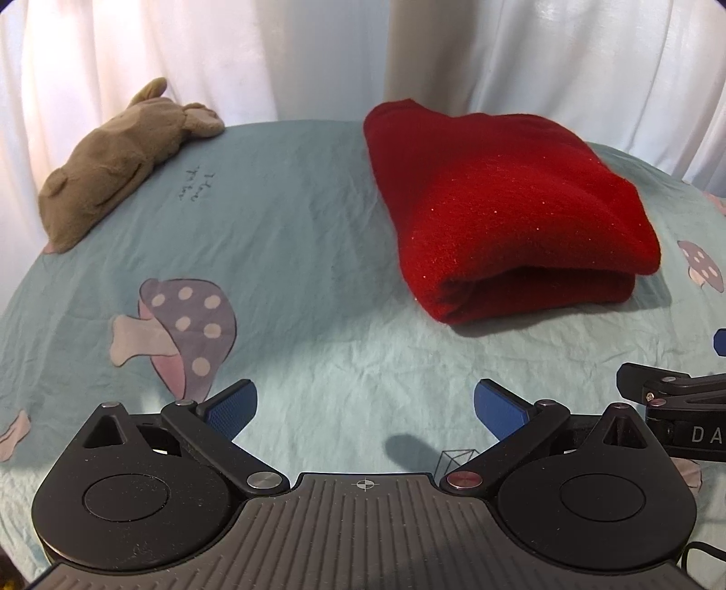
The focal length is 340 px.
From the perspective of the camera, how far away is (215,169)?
1.304 ft

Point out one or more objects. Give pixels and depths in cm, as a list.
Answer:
- grey plush toy (114, 159): 35.0 cm

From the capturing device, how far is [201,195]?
0.364 meters

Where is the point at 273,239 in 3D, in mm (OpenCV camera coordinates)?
(-84, -56, 307)

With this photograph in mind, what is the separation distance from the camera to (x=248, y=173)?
1.257 feet

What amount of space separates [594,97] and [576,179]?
382 mm

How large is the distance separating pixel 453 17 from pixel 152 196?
48.5 centimetres

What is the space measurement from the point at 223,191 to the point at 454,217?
29.0cm

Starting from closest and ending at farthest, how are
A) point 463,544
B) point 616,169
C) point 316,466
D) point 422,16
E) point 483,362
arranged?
point 463,544
point 316,466
point 483,362
point 422,16
point 616,169

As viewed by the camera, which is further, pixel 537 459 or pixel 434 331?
pixel 434 331

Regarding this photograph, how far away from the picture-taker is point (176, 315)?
10.21 inches

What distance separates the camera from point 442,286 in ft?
0.661

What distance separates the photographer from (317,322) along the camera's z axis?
0.821ft

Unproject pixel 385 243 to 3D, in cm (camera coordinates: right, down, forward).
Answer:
(1.9, -5.0, 29.6)

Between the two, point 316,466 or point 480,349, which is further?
point 480,349

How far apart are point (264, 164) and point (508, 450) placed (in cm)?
41.7

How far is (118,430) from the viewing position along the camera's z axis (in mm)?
71

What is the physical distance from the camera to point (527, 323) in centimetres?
24.0
